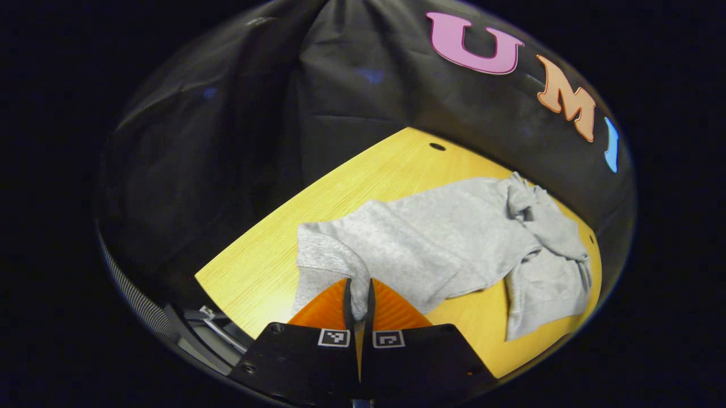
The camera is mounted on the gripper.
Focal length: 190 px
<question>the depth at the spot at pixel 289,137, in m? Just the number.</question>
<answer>0.560</answer>
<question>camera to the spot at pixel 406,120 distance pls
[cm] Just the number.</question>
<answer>57.4</answer>
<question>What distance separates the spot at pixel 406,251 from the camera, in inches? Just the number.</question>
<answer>7.5</answer>
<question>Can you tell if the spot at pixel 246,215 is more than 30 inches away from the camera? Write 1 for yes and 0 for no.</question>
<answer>0</answer>
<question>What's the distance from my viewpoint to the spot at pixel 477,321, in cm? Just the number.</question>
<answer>13.0</answer>
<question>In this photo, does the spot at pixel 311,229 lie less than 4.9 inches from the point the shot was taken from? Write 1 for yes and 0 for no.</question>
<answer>0</answer>
